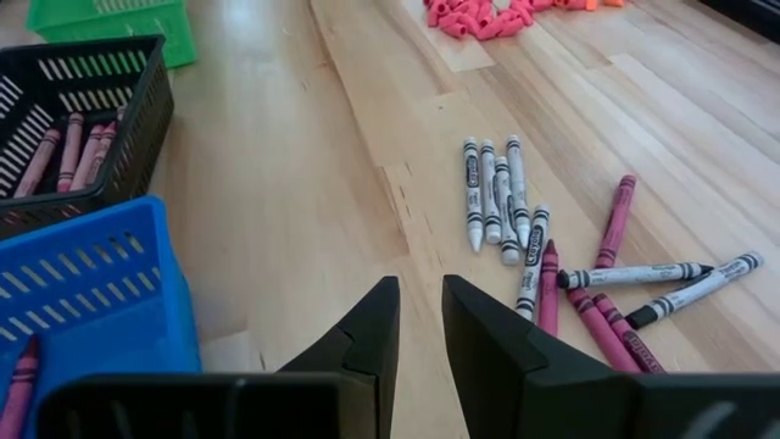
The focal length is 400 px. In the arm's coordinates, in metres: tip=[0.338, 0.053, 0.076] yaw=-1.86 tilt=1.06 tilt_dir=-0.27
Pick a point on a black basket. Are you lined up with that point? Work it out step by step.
Black basket: at (90, 77)
Going straight down, the gripper lands at: (418, 390)
Error right in the image ≈ -0.230 m
Error up in the image ≈ 0.208 m
Image right, in the arm's axes = (cos(yaw), sin(yaw)) = (cos(-1.86), sin(-1.86)) = (-0.285, -0.958)
Image up, in the arm's axes = (-sin(yaw), cos(yaw)) = (0.958, -0.285)
Move = error right × image right + error up × image up = -0.230 × (-0.285, -0.958) + 0.208 × (0.958, -0.285) = (0.265, 0.161) m
New position = tip + move = (0.338, 0.053) + (0.265, 0.161) = (0.603, 0.214) m
Length of the move = √(0.265² + 0.161²) = 0.310 m
Lined up (within 0.02 m)? 0.310 ≥ 0.02, so no
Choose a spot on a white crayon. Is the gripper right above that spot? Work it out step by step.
White crayon: at (510, 248)
Going straight down, the gripper lands at: (418, 390)
Error right in the image ≈ 0.053 m
Error up in the image ≈ 0.073 m
Image right, in the arm's axes = (cos(yaw), sin(yaw)) = (cos(-1.86), sin(-1.86)) = (-0.285, -0.958)
Image up, in the arm's axes = (-sin(yaw), cos(yaw)) = (0.958, -0.285)
Move = error right × image right + error up × image up = 0.053 × (-0.285, -0.958) + 0.073 × (0.958, -0.285) = (0.055, -0.072) m
New position = tip + move = (0.338, 0.053) + (0.055, -0.072) = (0.393, -0.019) m
Length of the move = √(0.055² + (-0.072)²) = 0.091 m
Lined up (within 0.02 m)? 0.091 ≥ 0.02, so no
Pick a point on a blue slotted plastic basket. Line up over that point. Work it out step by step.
Blue slotted plastic basket: at (95, 292)
Going straight down, the gripper lands at: (418, 390)
Error right in the image ≈ -0.155 m
Error up in the image ≈ 0.040 m
Image right, in the arm's axes = (cos(yaw), sin(yaw)) = (cos(-1.86), sin(-1.86)) = (-0.285, -0.958)
Image up, in the arm's axes = (-sin(yaw), cos(yaw)) = (0.958, -0.285)
Move = error right × image right + error up × image up = -0.155 × (-0.285, -0.958) + 0.040 × (0.958, -0.285) = (0.082, 0.137) m
New position = tip + move = (0.338, 0.053) + (0.082, 0.137) = (0.420, 0.190) m
Length of the move = √(0.082² + 0.137²) = 0.160 m
Lined up before the move (within 0.02 m)? 0.160 ≥ 0.02, so no
